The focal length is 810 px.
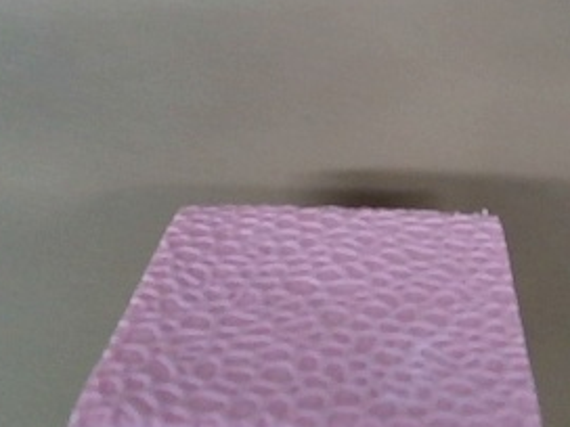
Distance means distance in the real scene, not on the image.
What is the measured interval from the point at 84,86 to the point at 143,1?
0.025m

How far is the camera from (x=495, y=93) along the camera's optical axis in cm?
16.8

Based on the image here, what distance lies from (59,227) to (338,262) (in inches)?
3.73

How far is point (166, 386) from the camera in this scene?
0.111 m

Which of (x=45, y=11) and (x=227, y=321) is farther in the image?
(x=45, y=11)

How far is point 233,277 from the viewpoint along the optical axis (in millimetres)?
133

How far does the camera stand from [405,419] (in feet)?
0.344

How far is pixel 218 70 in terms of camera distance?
18.0 centimetres

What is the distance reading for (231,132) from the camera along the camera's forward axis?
0.186 metres

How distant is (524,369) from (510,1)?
8.1cm

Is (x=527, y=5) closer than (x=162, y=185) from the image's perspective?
Yes

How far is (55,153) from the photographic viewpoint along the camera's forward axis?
0.651 ft

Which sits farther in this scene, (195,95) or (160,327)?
(195,95)

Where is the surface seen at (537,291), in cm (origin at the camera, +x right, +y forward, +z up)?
(5.9, 18.5, -1.8)

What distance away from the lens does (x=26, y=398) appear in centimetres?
23.3

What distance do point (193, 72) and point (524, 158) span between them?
0.247 feet

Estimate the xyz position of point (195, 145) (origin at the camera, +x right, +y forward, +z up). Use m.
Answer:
(-0.020, 0.189, 0.016)

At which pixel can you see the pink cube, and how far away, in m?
[309, 346], 0.117 m
